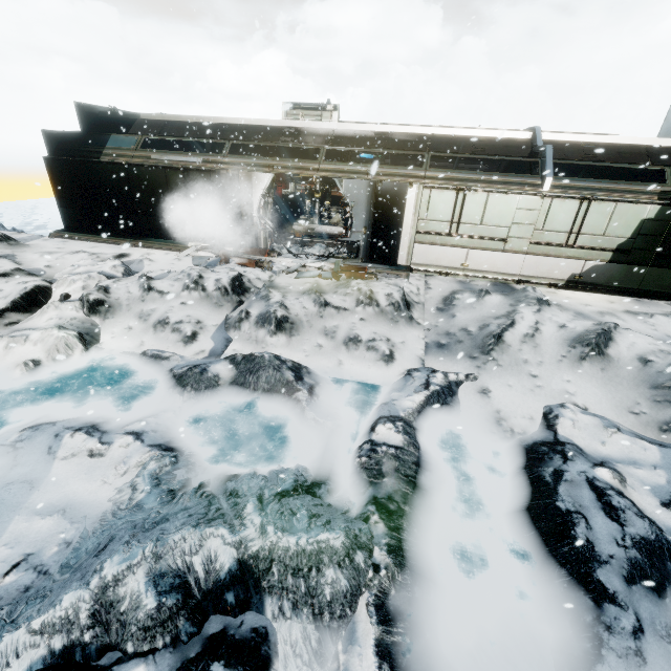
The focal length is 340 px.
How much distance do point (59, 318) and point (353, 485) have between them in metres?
8.24

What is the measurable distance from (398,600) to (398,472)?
1657 millimetres

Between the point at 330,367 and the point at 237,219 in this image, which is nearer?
the point at 330,367

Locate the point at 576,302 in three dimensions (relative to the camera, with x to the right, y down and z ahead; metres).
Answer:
(7.42, -1.02, 10.34)

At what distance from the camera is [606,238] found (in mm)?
10367

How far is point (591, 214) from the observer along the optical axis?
1016 centimetres

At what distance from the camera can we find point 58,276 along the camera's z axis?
10164mm

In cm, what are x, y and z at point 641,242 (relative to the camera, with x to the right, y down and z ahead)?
(932, -283, 1023)

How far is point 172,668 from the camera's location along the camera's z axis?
3010 mm

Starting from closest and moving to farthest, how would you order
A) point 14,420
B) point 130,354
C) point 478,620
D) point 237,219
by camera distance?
point 478,620
point 14,420
point 130,354
point 237,219

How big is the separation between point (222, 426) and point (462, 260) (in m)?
9.32

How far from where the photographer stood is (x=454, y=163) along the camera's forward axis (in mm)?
16703

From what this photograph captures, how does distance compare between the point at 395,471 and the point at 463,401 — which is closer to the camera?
the point at 395,471

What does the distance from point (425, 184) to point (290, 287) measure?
5.45 meters

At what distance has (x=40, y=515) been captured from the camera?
4.42 metres

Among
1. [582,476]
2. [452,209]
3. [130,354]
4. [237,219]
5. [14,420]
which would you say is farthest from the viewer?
[237,219]

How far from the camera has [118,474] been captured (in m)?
5.02

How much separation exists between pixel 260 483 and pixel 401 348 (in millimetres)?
4903

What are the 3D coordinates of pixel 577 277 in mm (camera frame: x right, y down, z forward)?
(7940, -1912, 11023)

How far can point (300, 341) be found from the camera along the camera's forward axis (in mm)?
8477

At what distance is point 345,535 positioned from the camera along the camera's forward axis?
13.2 ft

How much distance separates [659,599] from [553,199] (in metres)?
9.97

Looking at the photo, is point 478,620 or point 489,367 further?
point 489,367
